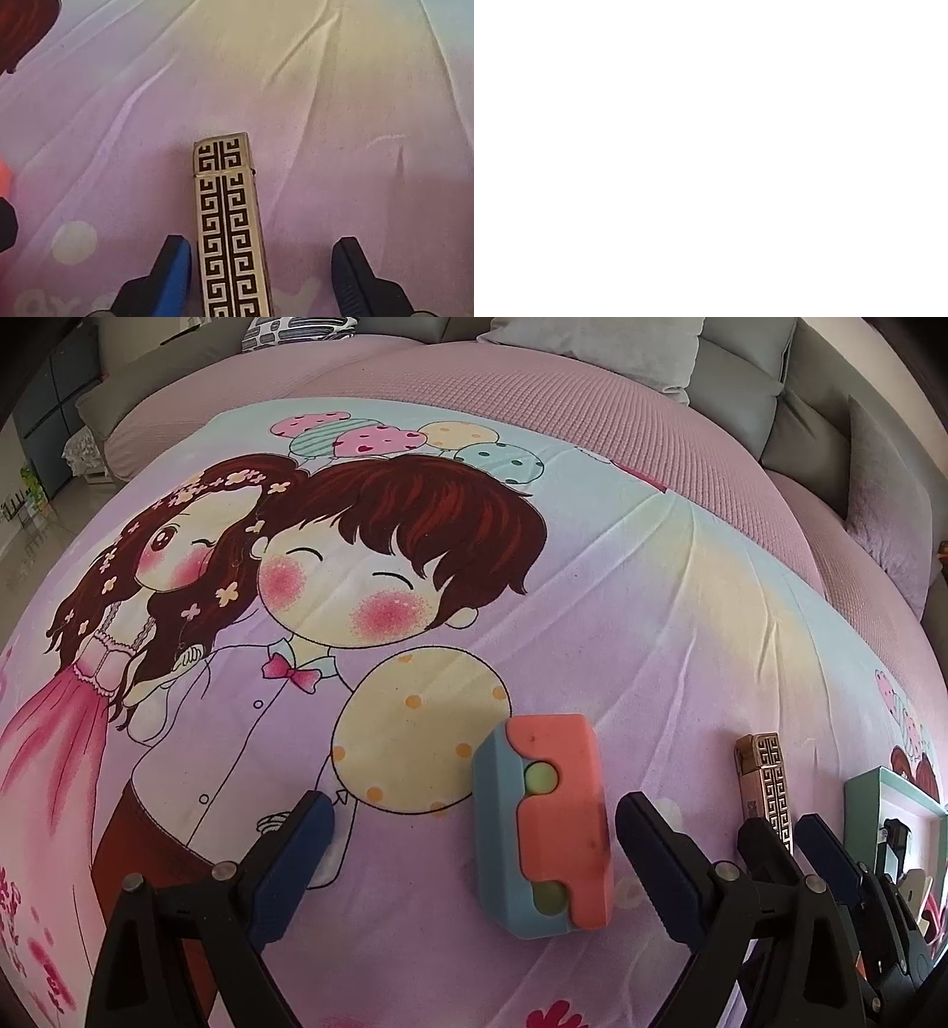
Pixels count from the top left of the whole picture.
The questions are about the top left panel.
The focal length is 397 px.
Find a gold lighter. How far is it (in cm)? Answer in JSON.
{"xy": [234, 255], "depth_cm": 11.7}
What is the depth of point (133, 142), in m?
0.16
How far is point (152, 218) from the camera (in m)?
0.14
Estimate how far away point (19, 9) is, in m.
0.22
